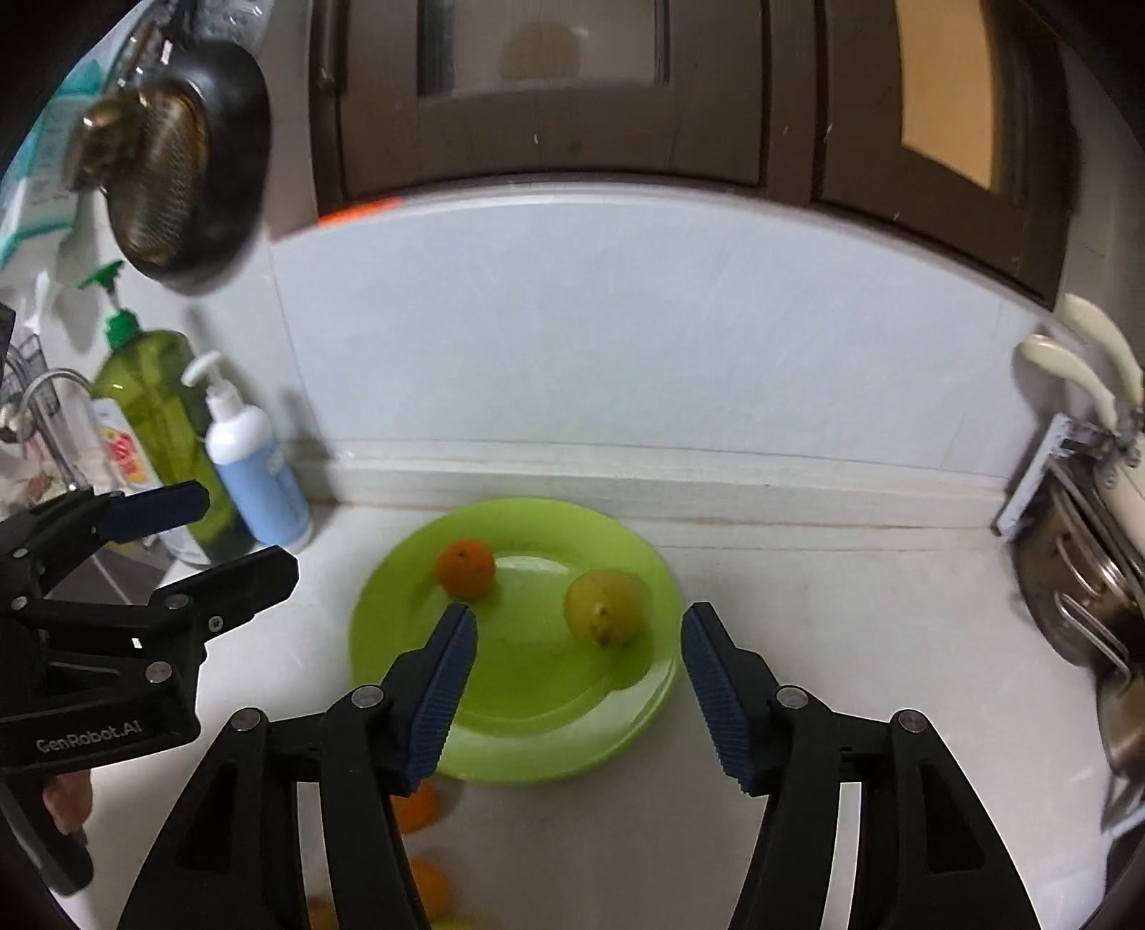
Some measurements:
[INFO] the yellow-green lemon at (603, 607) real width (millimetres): 49
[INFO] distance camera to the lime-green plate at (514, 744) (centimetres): 21
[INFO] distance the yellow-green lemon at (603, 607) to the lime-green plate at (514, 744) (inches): 4
